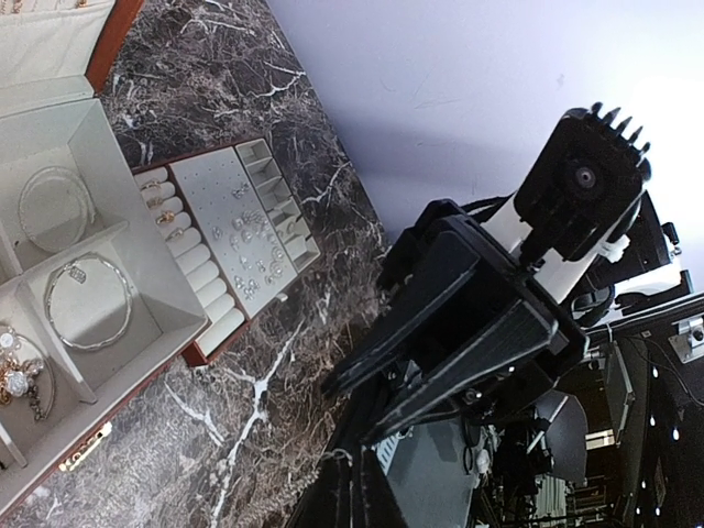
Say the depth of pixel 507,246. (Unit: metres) Maybe 0.169 metres.
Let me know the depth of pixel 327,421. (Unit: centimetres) Approximately 39.1 centimetres.
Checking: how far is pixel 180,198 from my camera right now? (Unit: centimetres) 28.5 centimetres, roughly.
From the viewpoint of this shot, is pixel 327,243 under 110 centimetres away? Yep.
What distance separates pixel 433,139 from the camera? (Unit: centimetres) Pixel 433,139 sits about 63.1 centimetres away.
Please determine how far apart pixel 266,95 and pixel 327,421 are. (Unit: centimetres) 41.8 centimetres
